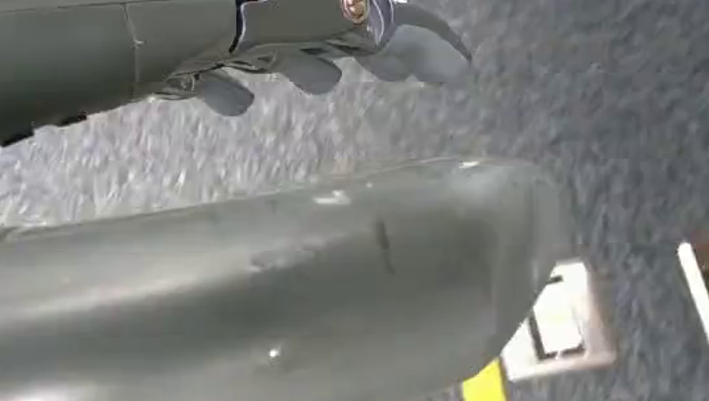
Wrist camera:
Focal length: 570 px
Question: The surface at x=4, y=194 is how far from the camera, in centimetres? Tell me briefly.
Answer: In camera coordinates, the surface at x=4, y=194 has a depth of 86.0 centimetres.

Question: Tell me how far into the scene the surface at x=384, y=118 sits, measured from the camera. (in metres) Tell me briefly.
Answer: Relative to the camera, the surface at x=384, y=118 sits at a depth of 0.766 metres.

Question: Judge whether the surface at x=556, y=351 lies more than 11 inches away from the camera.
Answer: Yes

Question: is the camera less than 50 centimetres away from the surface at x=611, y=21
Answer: No

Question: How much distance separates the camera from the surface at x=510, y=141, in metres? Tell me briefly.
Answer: The surface at x=510, y=141 sits 0.725 metres from the camera.

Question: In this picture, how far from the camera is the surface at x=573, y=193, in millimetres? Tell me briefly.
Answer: Along the camera's viewing axis, the surface at x=573, y=193 is 694 millimetres out.

